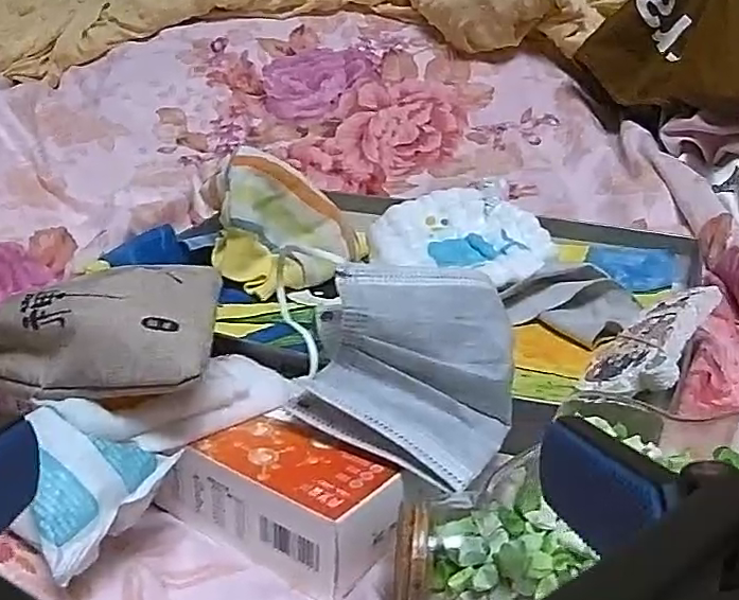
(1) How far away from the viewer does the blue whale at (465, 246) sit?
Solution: Approximately 0.533 m.
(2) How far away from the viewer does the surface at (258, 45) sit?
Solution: Approximately 0.866 m.
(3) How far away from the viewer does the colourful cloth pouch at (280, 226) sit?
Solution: Approximately 0.554 m.
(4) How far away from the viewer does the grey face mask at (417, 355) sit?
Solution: Approximately 0.340 m.
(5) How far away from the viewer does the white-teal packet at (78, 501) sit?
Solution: Approximately 0.263 m.
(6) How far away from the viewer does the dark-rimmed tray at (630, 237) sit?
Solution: Approximately 0.551 m.
